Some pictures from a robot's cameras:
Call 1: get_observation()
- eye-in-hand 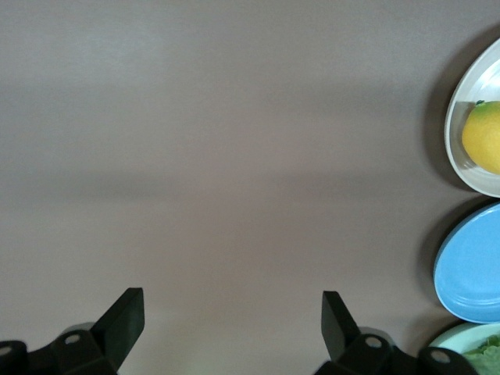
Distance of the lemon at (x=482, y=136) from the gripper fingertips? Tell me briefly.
31.0 cm in a straight line.

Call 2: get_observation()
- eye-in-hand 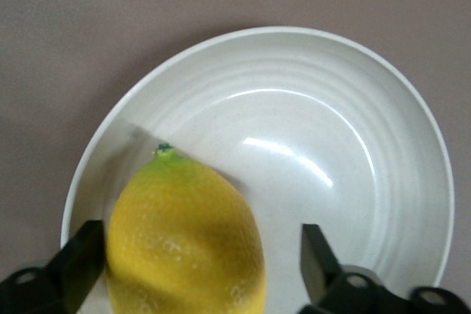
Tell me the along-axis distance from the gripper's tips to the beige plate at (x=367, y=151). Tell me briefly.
2.9 cm from the fingertips.

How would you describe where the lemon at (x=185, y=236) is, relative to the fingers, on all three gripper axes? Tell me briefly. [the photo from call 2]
0.3 cm left, 2.2 cm up and 4.1 cm back, gripper frame.

